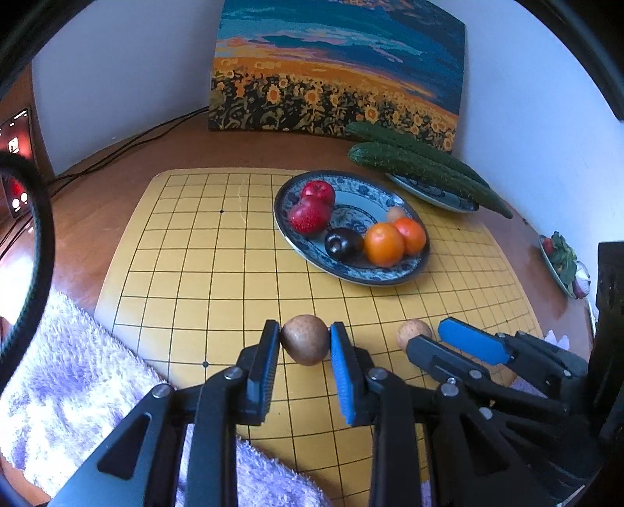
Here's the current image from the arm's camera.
<question>is the surface at column 471, row 375 more distant from the lens than the surface at column 145, row 197
(Y/N)</question>
<answer>N</answer>
<question>closer to camera: the surface at column 153, row 104 or the surface at column 218, row 418?</question>
<answer>surface at column 218, row 418</answer>
<question>Compute the depth of the surface at column 130, row 272 in camera coordinates. Measure in centimetres. Digits only.</question>
<answer>15.0</answer>
<question>Please tell me the depth of the surface at column 378, row 188 as seen from the camera. Measure in centimetres. Digits only.</question>
<answer>25.0</answer>
<question>How far does the surface at column 298, row 322 lie from the point of view of this shot in centimetres? Digits only.</question>
<answer>11.4</answer>
<question>Judging from the image, how far is the surface at column 218, row 418 from the surface at column 130, row 272 in centimetres? Digits only.</question>
<answer>14.9</answer>
